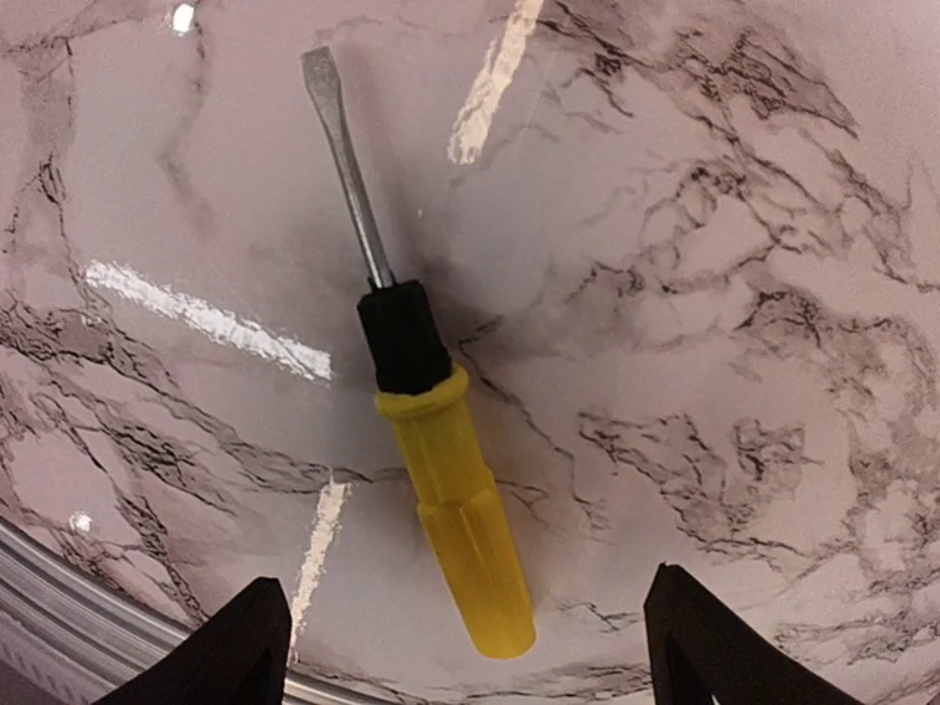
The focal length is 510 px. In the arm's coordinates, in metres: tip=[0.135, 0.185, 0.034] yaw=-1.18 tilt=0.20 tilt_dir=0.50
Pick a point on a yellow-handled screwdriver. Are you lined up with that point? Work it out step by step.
Yellow-handled screwdriver: pixel (442, 486)
Spot straight below the gripper: (470, 570)
Offset right in the picture ≈ -0.006 m
Offset up in the picture ≈ 0.023 m
Picture right, in the arm's axes = (cos(yaw), sin(yaw)) = (cos(-1.18), sin(-1.18)) = (0.381, -0.925)
Picture up, in the arm's axes = (-sin(yaw), cos(yaw)) = (0.925, 0.381)
Move = offset right · picture right + offset up · picture up = -0.006 · (0.381, -0.925) + 0.023 · (0.925, 0.381) = (0.019, 0.014) m
Target = tip + move = (0.135, 0.185) + (0.019, 0.014) = (0.154, 0.199) m
Distance to move = √(0.019² + 0.014²) = 0.024 m
Lined up (within 0.02 m)? 0.024 ≥ 0.02, so no
